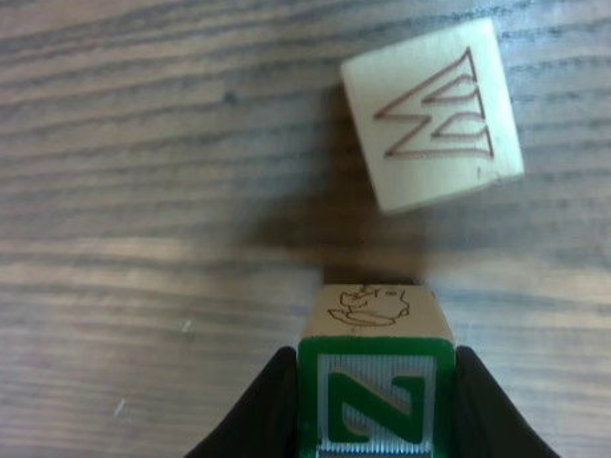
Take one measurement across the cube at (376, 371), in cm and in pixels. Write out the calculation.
Real span ≈ 3.0 cm
Opposite edges: (299, 371), (453, 371)
Span in the image = 453 − 299 = 154 px
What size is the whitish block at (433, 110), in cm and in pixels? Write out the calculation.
Real span ≈ 3.0 cm
Opposite edges: (413, 38), (458, 194)
Span in the image = √((458 − 413)² + (194 − 38)²) = 162 px
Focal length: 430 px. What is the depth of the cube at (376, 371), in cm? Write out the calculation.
Depth = focal length × real span / span in the image = 430 × 3.0 / 154 = 8.4 cm
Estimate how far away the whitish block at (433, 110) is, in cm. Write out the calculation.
Depth = focal length × real span / span in the image = 430 × 3.0 / 162 = 8.0 cm
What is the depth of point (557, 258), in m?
0.118
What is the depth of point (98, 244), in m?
0.123
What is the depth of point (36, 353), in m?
0.133
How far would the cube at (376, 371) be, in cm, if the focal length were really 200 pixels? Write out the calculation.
Depth = focal length × real span / span in the image = 200 × 3.0 / 154 = 3.9 cm
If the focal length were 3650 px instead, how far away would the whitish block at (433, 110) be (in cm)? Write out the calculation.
Depth = focal length × real span / span in the image = 3650 × 3.0 / 162 = 67.6 cm
